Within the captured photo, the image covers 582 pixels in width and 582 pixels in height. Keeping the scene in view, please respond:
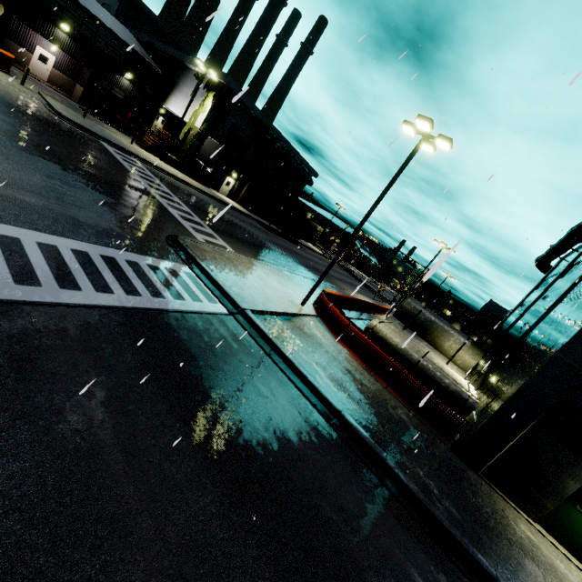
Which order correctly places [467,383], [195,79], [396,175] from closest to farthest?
[396,175]
[467,383]
[195,79]

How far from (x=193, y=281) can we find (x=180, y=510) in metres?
7.46

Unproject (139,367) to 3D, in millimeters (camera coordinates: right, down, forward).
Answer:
(-2858, 1450, 5492)

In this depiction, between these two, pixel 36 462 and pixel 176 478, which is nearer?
pixel 36 462

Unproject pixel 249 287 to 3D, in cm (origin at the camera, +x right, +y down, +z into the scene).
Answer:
(-179, -14, 1256)

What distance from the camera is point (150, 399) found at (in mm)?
5039

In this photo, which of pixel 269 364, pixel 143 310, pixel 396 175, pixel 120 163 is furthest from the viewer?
pixel 120 163

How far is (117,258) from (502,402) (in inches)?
548

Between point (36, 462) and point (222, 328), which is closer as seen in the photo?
point (36, 462)

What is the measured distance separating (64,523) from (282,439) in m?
3.88

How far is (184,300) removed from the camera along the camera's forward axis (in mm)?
8719

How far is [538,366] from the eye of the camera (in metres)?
10.4

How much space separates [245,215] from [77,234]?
29210mm

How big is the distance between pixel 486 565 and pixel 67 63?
150 feet

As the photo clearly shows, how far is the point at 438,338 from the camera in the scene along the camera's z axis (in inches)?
728

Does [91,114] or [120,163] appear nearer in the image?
[120,163]

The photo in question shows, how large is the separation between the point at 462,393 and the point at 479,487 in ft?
11.8

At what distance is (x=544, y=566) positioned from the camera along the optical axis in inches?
323

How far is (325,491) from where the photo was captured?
567 cm

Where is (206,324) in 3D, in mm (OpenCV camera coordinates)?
(-2412, 952, 8344)

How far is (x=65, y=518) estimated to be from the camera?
3.12 meters

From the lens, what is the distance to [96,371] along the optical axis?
192 inches

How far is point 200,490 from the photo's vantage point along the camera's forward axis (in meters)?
4.23
